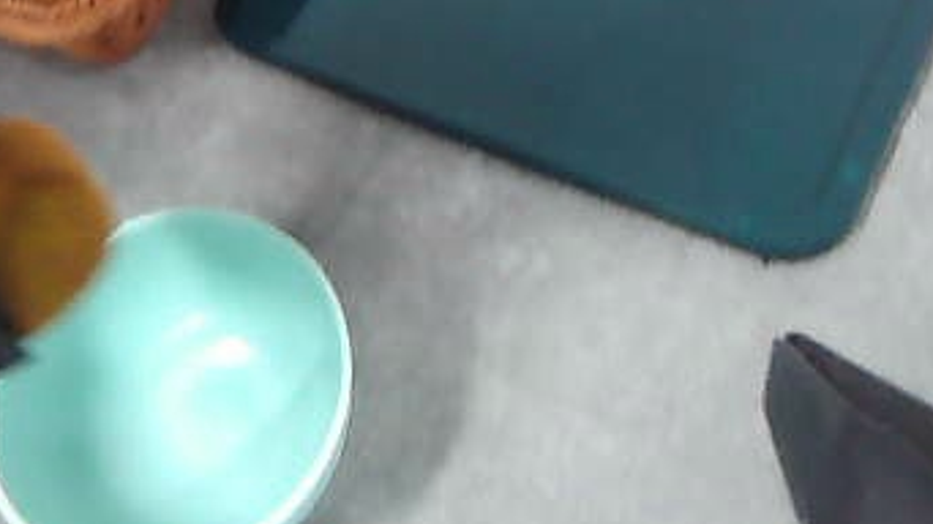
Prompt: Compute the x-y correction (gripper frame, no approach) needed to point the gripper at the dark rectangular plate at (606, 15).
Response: 11.5 cm right, then 7.9 cm down

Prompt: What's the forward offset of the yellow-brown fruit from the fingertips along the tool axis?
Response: ~16.5 cm

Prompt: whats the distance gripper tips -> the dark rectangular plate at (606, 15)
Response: ~38.3 cm

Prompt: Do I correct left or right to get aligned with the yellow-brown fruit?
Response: Left

